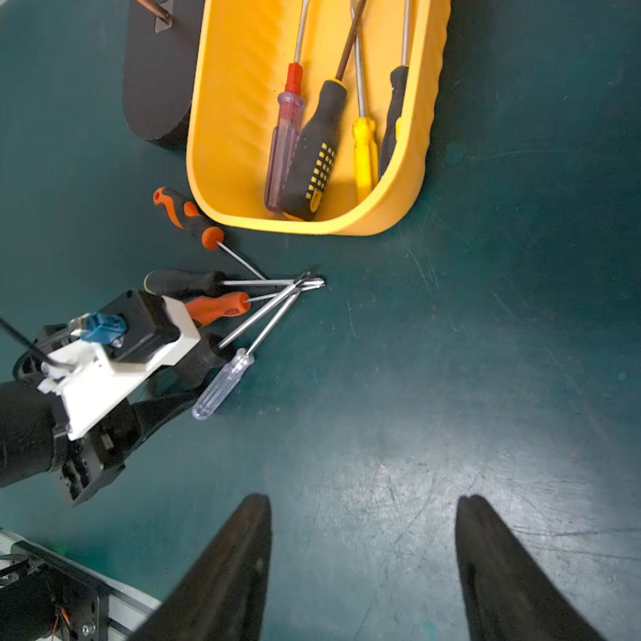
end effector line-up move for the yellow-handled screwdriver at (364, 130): 0 inches to the right, 3 inches up
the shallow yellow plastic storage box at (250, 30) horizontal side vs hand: Left
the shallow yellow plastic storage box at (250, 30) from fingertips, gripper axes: 3 inches to the left, 6 inches up, 10 inches forward
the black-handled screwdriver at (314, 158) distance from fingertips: 9 inches
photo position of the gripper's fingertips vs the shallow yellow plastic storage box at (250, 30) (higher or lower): Lower
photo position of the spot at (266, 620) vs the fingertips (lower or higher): Lower
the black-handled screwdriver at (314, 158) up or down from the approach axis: Up
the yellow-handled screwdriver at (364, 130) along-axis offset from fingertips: 8 inches
